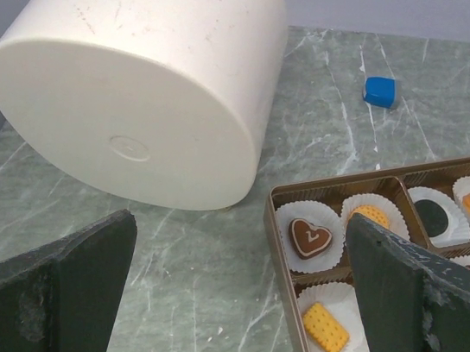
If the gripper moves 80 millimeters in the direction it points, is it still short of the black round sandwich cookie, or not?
yes
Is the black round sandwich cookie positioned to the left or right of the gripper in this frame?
right
